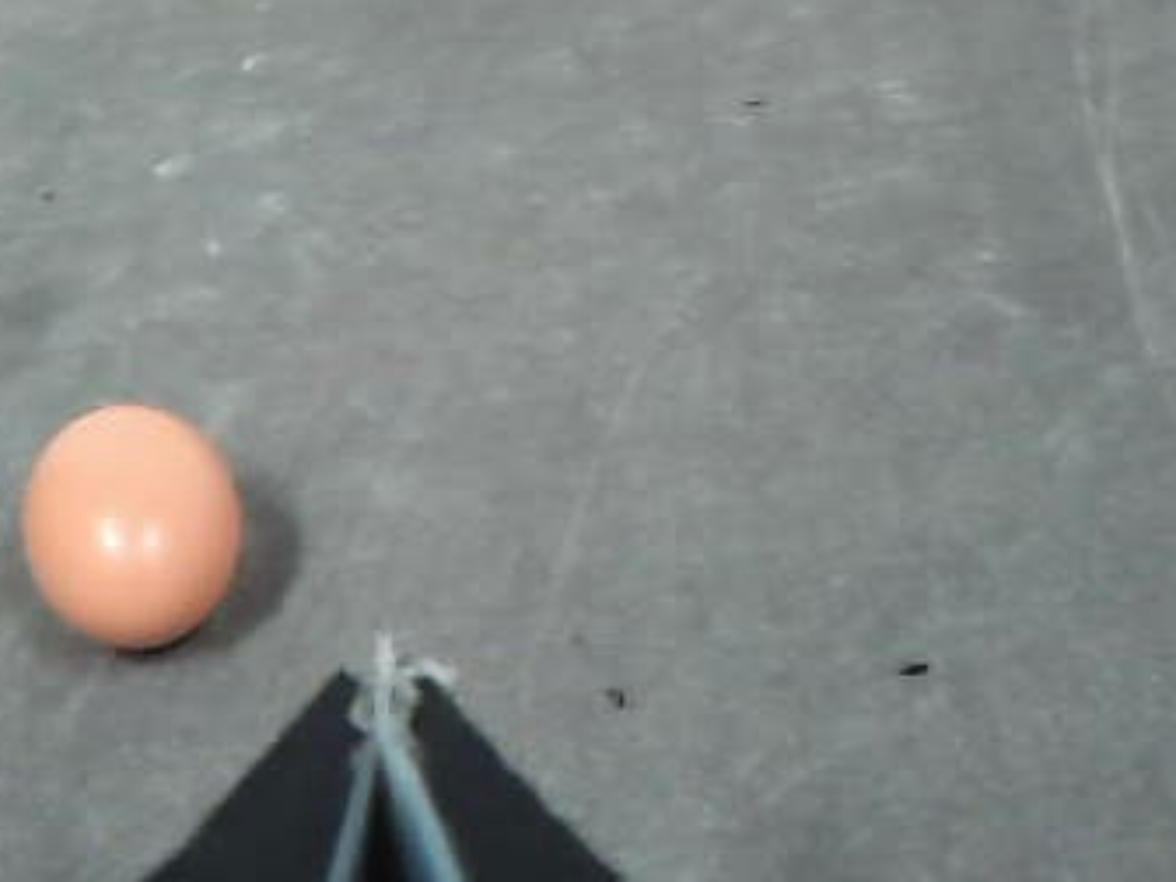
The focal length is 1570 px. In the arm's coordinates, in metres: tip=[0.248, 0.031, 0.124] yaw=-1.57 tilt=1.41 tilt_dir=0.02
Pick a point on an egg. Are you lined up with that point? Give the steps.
Egg: at (131, 530)
Where the gripper would land if lowered straight down: below the image
Offset right in the image: about -0.060 m
Offset up in the image: about 0.141 m
Image right, in the arm's axes = (cos(yaw), sin(yaw)) = (cos(-1.57), sin(-1.57)) = (0.001, -1.000)
Image up, in the arm's axes = (-sin(yaw), cos(yaw)) = (1.000, 0.001)
Move = offset right * image right + offset up * image up = -0.060 * (0.001, -1.000) + 0.141 * (1.000, 0.001) = (0.141, 0.060) m
Goal = tip + move = (0.248, 0.031) + (0.141, 0.060) = (0.389, 0.091) m
Distance to move = sqrt(0.141^2 + 0.060^2) = 0.153 m
Lined up (within 0.02 m)? 0.153 >= 0.02, so no
